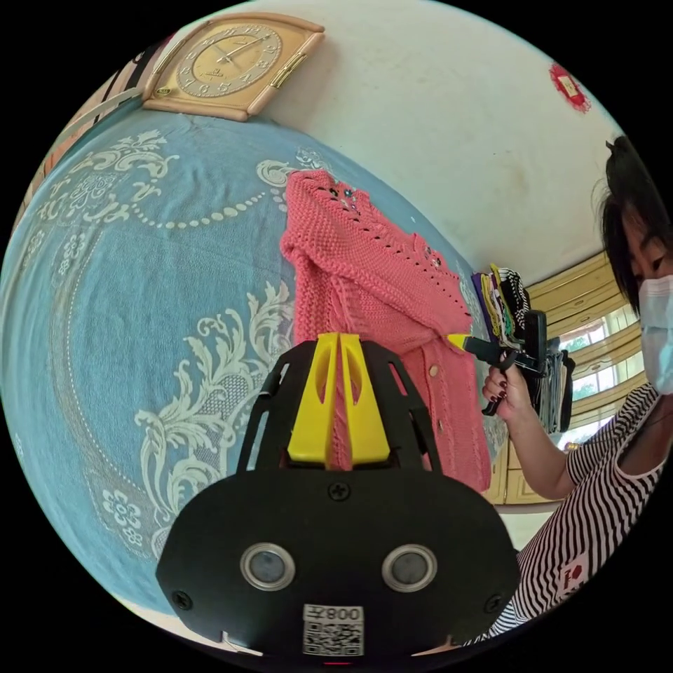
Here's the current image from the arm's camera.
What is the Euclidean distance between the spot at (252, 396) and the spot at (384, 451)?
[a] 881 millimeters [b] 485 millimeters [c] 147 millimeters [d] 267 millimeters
c
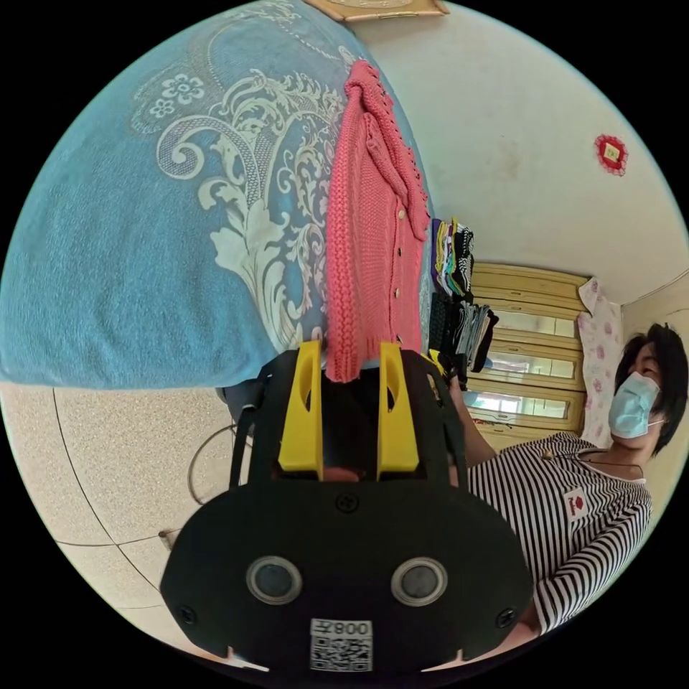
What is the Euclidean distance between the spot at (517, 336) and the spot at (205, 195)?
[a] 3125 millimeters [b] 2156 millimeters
b
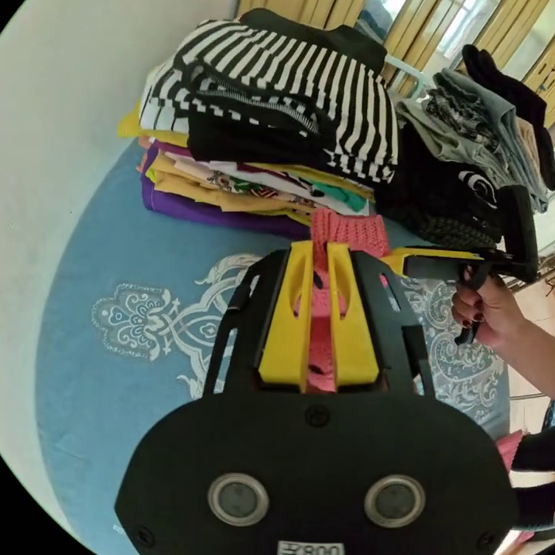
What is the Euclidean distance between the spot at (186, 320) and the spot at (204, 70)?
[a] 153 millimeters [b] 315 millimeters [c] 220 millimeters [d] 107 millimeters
b
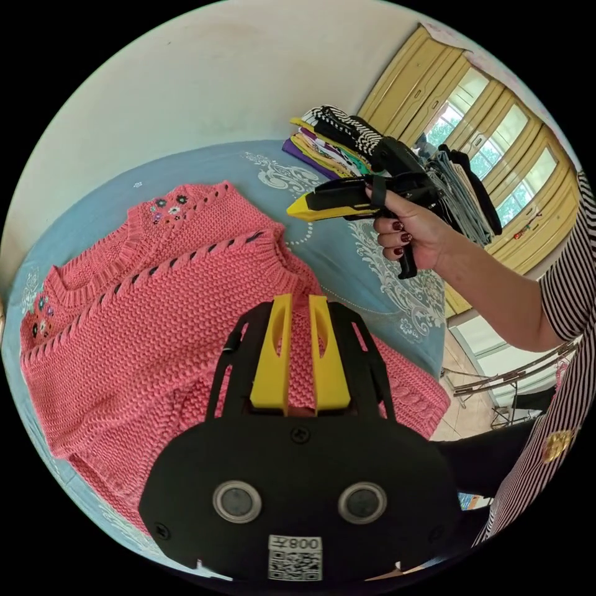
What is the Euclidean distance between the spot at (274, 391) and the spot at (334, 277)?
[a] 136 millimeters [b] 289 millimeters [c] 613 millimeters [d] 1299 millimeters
b
